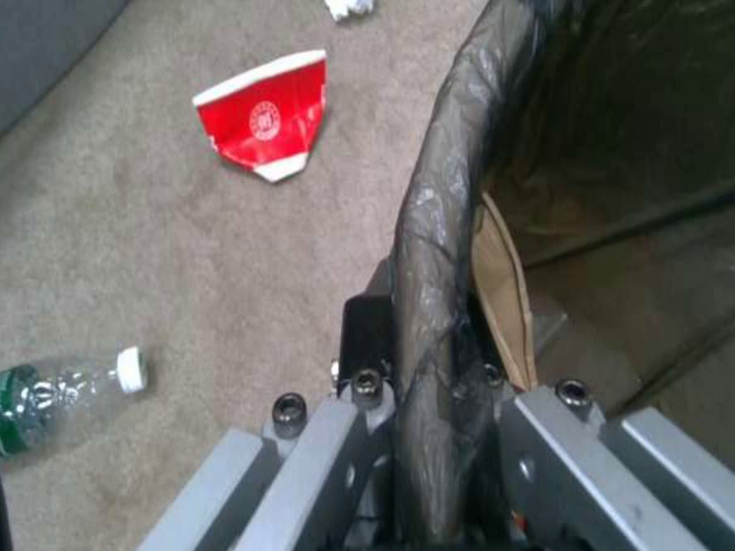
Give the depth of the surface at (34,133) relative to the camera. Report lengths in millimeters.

514 mm.

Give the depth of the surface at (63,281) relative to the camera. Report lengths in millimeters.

445 mm.

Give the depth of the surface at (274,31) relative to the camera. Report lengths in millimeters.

611 mm.

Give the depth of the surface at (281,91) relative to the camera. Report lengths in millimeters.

483 mm.

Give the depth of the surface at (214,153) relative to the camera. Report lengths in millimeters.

520 mm.

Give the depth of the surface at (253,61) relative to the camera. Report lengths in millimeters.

584 mm.

